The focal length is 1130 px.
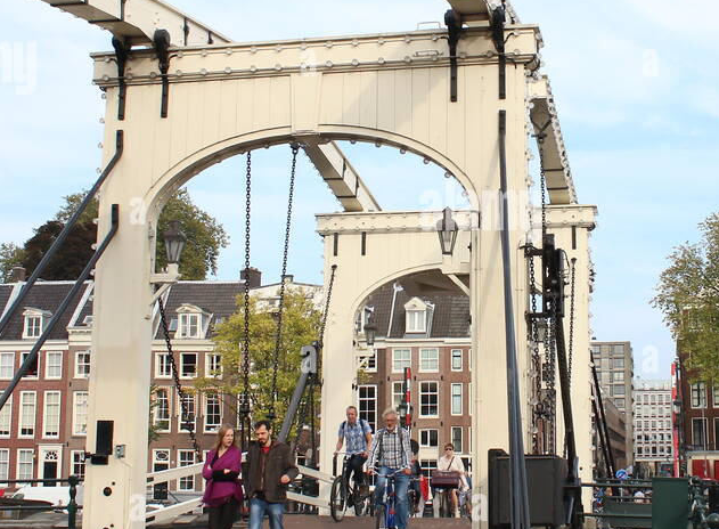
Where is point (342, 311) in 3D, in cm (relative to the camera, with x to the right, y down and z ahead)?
(-34, 100, 2414)

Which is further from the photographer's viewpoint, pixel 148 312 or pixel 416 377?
pixel 416 377

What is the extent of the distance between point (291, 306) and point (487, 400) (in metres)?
26.0

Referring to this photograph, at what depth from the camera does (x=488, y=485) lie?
1247 cm

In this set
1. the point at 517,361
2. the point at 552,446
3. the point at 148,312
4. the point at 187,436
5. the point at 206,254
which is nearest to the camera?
the point at 517,361

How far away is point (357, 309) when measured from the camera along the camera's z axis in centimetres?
2424

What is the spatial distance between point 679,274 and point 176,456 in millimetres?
24691

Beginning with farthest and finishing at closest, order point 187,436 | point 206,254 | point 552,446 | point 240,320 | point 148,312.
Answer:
point 206,254
point 187,436
point 240,320
point 552,446
point 148,312

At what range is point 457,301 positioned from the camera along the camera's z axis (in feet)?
182

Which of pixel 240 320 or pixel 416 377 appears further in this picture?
pixel 416 377

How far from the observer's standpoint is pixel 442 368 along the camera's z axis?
5310 cm

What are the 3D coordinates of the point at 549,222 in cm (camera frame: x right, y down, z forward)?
(398, -87, 2341)

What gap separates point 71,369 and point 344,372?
33448 mm

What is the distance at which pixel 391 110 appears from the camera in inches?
541

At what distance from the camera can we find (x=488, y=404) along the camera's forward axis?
13.1 m

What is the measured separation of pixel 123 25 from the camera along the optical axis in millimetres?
14325

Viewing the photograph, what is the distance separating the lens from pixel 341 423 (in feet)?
75.7

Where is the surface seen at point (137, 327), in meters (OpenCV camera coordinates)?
(-2.75, 0.79, 14.50)

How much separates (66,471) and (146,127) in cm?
4136

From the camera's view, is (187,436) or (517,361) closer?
(517,361)

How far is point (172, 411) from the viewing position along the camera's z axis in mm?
53119

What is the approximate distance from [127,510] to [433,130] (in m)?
5.92

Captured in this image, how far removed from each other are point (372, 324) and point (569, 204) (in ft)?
106
